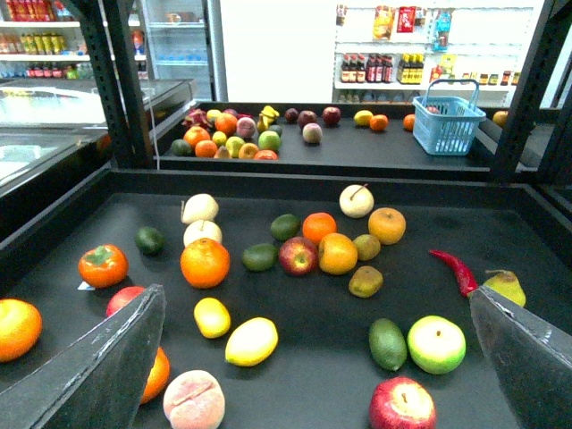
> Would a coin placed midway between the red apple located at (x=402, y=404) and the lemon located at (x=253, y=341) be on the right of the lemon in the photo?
yes
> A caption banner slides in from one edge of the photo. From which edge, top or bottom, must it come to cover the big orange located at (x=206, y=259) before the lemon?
top
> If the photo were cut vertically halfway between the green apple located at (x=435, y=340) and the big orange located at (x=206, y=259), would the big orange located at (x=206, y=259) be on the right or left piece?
left
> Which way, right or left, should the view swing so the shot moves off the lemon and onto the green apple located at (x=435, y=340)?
right
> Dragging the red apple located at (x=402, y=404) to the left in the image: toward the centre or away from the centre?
toward the centre
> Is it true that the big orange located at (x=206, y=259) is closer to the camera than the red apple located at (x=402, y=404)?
no
